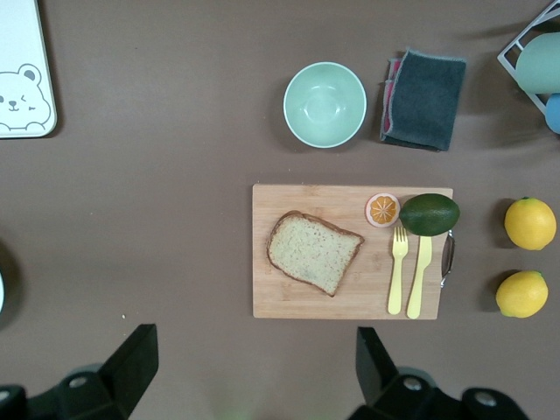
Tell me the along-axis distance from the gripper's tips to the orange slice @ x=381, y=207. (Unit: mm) 394 millimetres
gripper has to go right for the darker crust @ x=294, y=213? Yes
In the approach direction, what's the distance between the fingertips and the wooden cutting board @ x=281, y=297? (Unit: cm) 42 centimetres
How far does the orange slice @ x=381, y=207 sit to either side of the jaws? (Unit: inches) 7 inches right
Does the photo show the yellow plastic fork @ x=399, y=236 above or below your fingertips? Above
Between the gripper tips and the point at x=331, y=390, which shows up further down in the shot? The point at x=331, y=390
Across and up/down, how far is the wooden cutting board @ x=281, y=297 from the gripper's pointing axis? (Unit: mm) 13 millimetres right / 140 millimetres down
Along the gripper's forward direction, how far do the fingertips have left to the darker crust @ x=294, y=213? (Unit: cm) 39 centimetres
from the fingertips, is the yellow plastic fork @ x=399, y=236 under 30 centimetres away No
